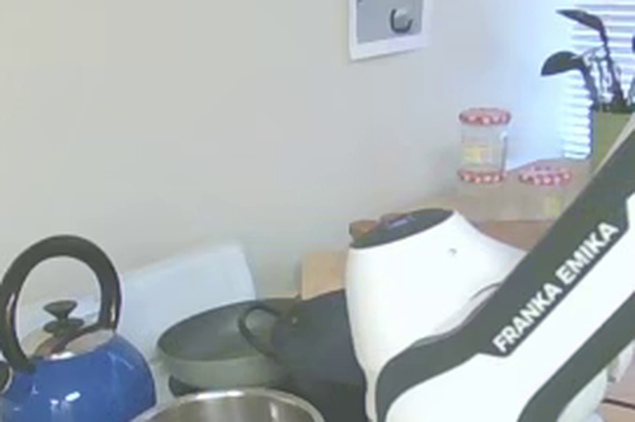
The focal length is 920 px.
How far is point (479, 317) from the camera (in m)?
0.447
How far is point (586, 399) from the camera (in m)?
0.497
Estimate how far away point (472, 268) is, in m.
0.551
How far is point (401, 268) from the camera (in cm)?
56.0
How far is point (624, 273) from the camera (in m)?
0.397
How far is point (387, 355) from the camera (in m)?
0.583
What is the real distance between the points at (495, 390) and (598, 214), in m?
0.099
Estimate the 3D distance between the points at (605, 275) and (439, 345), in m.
0.093
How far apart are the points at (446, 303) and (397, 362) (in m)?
0.092
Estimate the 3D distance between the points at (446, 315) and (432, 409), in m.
0.116
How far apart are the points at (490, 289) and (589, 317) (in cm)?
13.2
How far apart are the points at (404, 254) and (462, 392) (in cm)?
12.8
